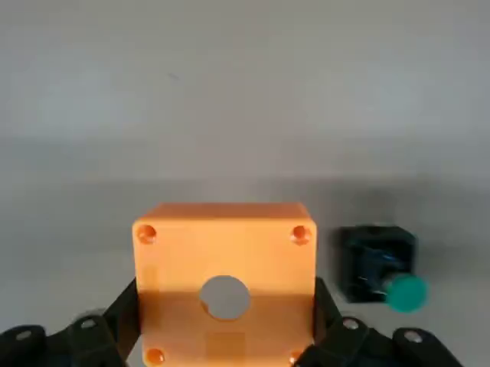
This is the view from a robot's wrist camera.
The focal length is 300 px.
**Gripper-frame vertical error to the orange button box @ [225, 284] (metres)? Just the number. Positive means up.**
-0.085

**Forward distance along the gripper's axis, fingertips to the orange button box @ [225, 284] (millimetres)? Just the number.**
177

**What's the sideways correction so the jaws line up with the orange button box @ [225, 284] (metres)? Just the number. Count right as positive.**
-0.019

